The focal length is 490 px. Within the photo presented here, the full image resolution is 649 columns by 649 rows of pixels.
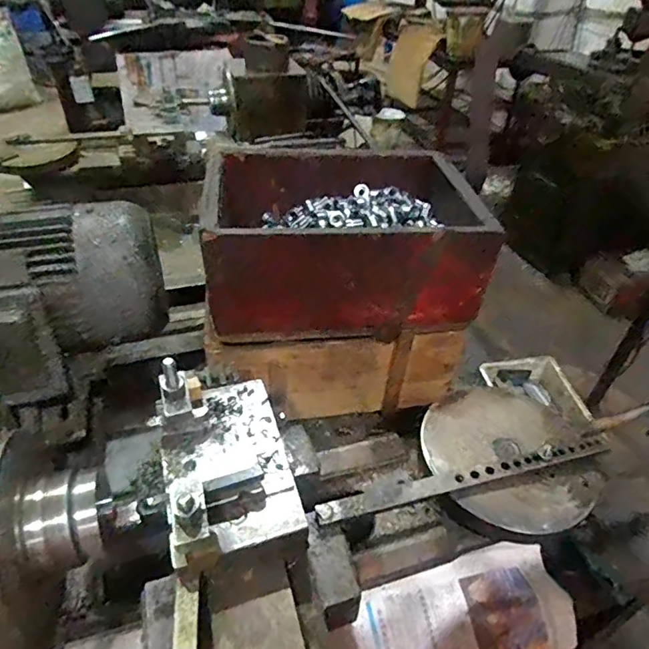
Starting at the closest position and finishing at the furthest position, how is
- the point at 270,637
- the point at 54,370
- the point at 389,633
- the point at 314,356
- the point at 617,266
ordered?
the point at 270,637, the point at 389,633, the point at 54,370, the point at 314,356, the point at 617,266

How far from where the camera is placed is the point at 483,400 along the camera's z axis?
60.5 cm

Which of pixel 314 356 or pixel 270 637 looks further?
pixel 314 356

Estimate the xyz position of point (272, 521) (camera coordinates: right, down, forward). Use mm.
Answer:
(-45, 169, 425)

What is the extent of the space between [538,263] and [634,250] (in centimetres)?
40.9

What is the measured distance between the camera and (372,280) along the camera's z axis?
0.59 metres

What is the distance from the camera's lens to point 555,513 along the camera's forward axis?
19.88 inches

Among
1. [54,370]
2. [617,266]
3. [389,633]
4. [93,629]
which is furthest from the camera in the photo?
[617,266]

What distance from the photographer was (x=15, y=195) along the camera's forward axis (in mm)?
1266

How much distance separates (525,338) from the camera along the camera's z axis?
222.4 cm

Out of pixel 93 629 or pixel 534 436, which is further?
pixel 534 436

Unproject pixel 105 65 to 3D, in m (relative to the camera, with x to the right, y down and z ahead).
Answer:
(-1.065, -1.260, 2.408)

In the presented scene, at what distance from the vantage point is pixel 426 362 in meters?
0.72

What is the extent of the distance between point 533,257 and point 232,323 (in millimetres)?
2264

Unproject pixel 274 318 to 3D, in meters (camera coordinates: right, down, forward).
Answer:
(-0.062, -0.007, 0.618)

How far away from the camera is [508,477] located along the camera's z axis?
1.704ft

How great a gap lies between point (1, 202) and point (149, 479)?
3.558 feet

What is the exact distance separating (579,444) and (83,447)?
635 mm

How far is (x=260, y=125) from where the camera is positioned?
122.4cm

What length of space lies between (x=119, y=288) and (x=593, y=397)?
1691mm

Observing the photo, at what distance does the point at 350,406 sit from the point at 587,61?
6.728 ft

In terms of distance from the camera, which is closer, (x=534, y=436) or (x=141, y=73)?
(x=534, y=436)

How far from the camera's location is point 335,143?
3.174 feet
